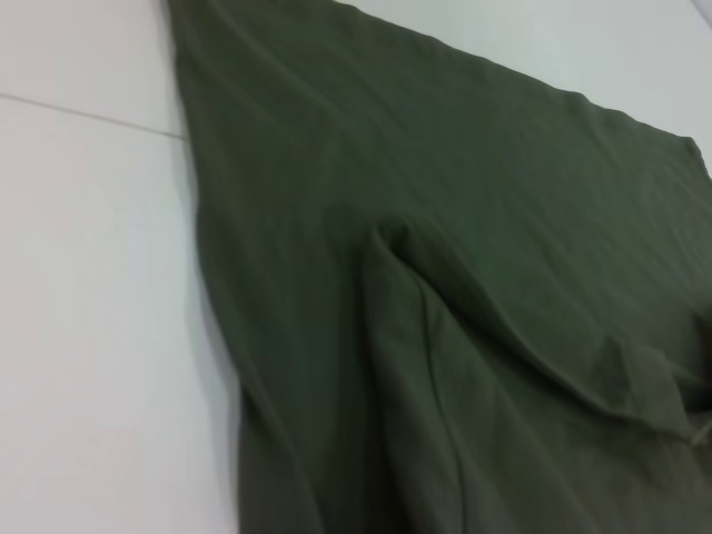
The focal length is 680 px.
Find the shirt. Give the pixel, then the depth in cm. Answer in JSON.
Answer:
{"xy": [466, 278], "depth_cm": 32.7}

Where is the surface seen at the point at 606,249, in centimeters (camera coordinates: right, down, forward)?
(17.0, -1.4, 44.9)

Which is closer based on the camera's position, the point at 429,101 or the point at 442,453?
the point at 442,453

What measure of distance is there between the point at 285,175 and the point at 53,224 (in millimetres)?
112

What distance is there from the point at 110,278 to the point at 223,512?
0.094 m

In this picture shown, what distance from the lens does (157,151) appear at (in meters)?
0.302

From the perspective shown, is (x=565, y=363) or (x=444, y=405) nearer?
(x=444, y=405)

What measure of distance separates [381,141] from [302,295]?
0.436ft

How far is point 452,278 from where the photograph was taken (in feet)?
1.060

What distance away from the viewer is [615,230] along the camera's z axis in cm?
47.1

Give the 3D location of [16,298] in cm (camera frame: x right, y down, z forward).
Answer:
(-11.2, 0.9, 23.1)

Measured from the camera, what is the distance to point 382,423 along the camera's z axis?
27.4cm

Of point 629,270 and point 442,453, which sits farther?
point 629,270

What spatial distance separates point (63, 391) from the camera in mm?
221

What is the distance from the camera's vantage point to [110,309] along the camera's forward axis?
246mm

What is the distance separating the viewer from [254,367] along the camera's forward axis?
0.250 meters

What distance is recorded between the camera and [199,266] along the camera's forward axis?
27.8 centimetres

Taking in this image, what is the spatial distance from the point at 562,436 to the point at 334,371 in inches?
4.86
